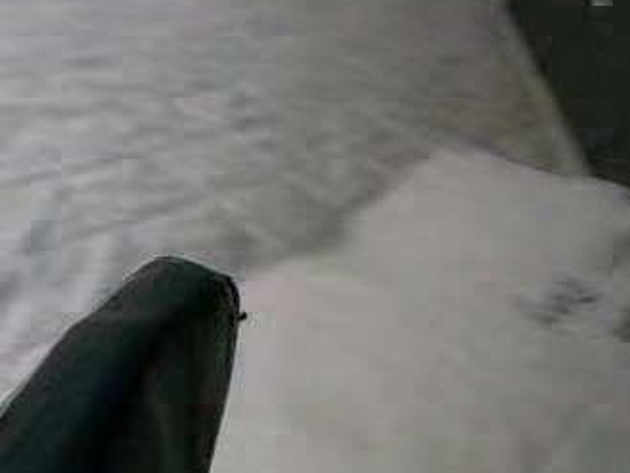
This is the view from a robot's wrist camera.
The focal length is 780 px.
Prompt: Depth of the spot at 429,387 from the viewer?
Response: 371 mm

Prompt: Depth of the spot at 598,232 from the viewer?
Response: 504 mm

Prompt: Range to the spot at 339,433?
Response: 349 mm

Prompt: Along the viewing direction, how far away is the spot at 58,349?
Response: 76 mm

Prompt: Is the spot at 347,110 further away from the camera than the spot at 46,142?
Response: Yes

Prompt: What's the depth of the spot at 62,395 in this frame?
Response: 68 mm

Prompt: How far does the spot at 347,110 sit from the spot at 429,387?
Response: 601 mm

